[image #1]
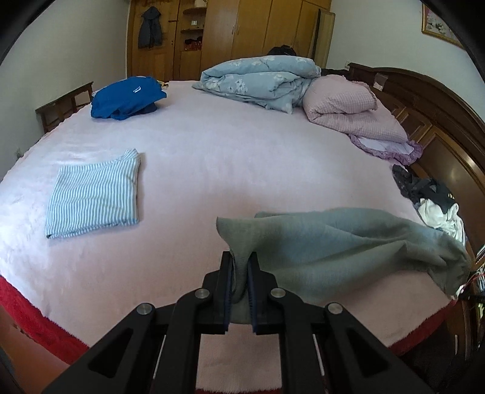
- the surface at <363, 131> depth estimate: 25.5 inches
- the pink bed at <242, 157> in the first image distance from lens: 16.4 inches
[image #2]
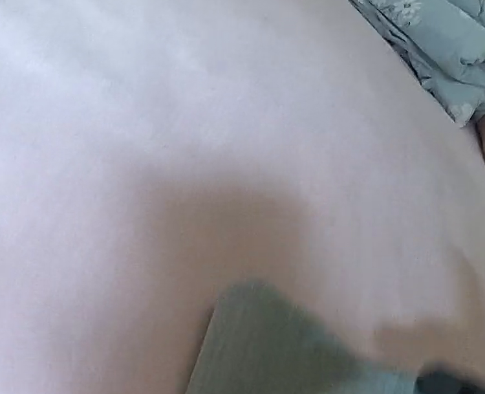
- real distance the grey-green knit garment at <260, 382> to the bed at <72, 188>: 5.0 inches
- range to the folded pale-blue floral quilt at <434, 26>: 26.0 inches
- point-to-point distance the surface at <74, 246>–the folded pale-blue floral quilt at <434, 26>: 29.4 inches
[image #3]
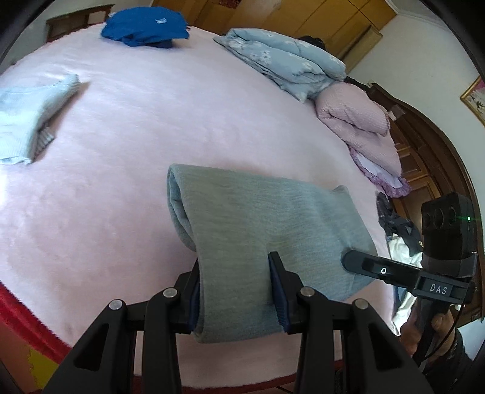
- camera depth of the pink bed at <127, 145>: 8.8 inches
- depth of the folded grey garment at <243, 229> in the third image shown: 4.3 inches
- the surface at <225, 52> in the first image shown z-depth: 62.0 inches
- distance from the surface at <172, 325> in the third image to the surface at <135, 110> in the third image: 12.9 inches
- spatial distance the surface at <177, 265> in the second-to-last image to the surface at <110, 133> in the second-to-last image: 3.3 inches
